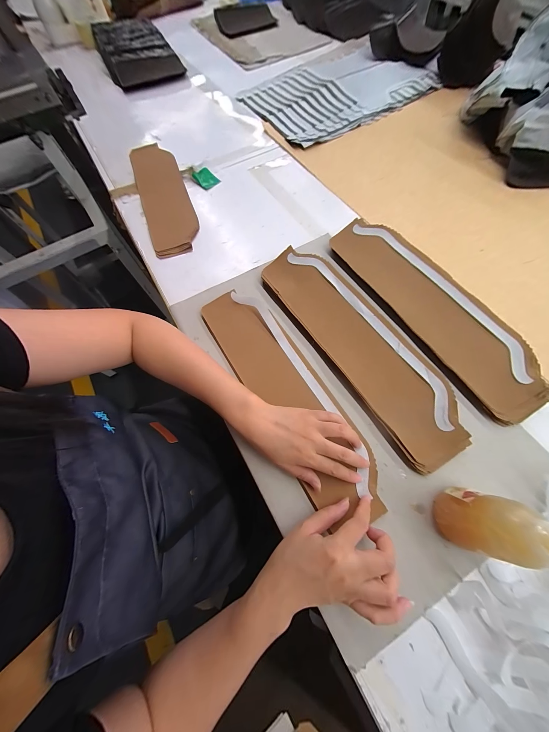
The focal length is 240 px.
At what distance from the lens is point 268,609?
24.7 centimetres

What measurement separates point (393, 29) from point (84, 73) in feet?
3.382

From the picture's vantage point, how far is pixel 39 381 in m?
0.260

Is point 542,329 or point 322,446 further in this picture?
point 542,329

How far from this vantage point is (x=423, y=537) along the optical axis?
29.5cm

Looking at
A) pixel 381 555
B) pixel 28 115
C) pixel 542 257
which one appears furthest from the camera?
pixel 28 115

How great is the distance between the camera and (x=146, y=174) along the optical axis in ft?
2.013

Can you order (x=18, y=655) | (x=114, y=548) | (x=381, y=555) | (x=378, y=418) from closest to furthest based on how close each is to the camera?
1. (x=18, y=655)
2. (x=114, y=548)
3. (x=381, y=555)
4. (x=378, y=418)

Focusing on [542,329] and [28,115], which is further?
[28,115]

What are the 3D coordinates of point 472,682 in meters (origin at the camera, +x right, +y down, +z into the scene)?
(0.202, 0.322, 0.241)

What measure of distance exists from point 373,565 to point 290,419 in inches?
6.79

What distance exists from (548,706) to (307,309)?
0.500 metres

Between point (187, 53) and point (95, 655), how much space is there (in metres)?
1.527

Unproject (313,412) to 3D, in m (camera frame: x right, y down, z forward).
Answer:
(0.054, 0.064, 0.329)

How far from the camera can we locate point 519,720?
0.220 m

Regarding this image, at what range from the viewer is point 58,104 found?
1.748 feet

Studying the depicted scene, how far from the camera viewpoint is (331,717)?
305 mm

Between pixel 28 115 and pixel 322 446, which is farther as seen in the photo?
pixel 28 115

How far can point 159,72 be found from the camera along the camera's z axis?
0.763 m

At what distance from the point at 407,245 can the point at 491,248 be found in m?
0.183

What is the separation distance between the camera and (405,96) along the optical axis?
68.8 centimetres

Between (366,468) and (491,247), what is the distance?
1.664 feet

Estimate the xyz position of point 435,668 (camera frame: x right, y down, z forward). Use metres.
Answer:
(0.169, 0.318, 0.249)
